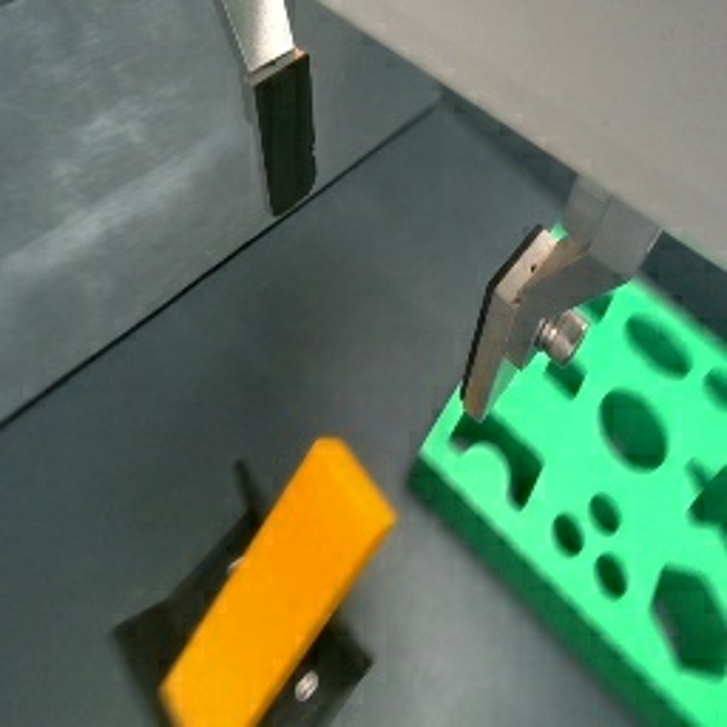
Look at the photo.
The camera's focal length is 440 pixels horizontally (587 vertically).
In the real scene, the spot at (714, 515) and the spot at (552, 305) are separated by 345 mm, point to point.
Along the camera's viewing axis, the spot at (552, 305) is 100 mm out.
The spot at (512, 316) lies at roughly 108 mm from the camera.
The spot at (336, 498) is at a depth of 228 mm.
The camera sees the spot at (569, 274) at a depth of 96 mm.
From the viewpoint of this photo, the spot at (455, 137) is 539 mm away.
